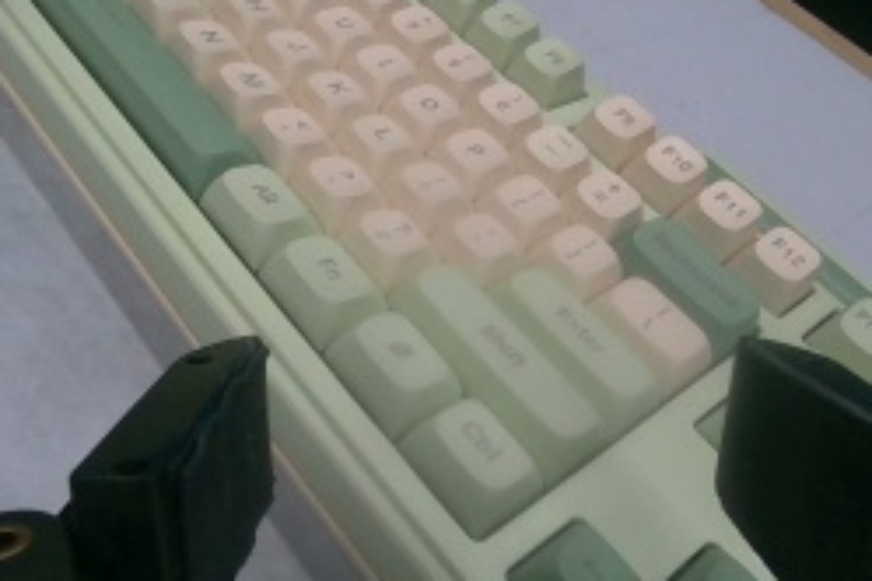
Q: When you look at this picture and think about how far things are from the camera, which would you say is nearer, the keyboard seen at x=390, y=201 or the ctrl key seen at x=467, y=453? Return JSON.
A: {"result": "ctrl key"}
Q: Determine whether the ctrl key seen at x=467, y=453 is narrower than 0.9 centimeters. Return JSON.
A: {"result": false}
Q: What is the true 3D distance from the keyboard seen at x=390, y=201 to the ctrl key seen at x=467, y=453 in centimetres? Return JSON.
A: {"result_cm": 6.9}
